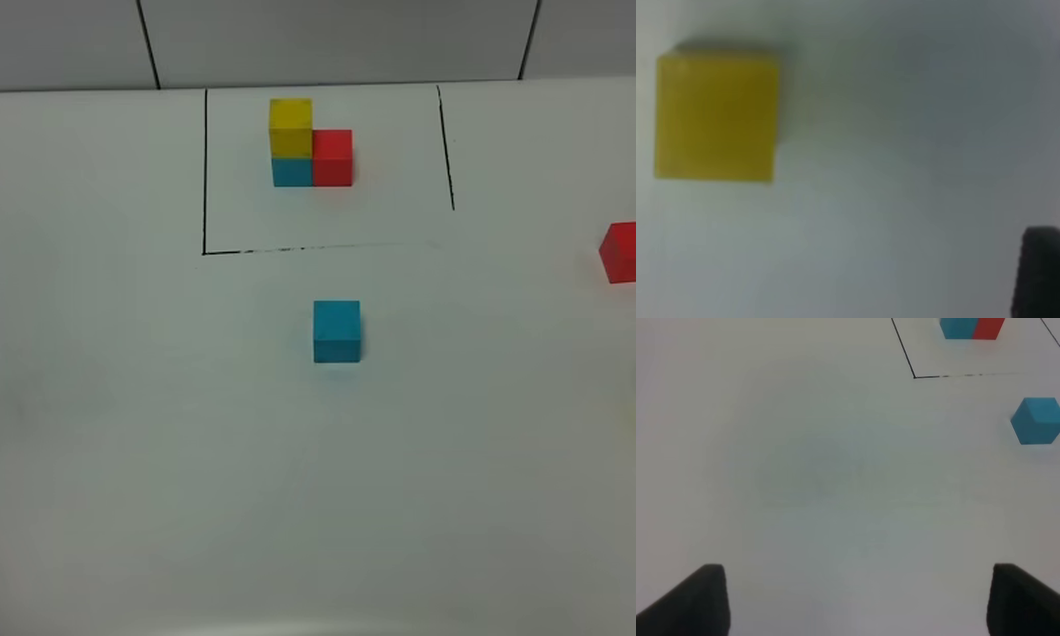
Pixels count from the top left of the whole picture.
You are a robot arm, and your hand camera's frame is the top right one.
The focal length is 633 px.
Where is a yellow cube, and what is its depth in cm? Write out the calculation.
Location: (716, 116)
Opposite edges: (655, 108), (777, 112)
Size in the image = √((777 − 655)² + (112 − 108)²) = 122 px
Physical size ≈ 4.0 cm
Depth = focal length × physical size ÷ size in the image = 633 × 4.0 ÷ 122 = 20.8 cm
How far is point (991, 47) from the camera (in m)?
0.245
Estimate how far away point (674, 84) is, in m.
0.205
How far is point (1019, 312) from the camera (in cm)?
11.9
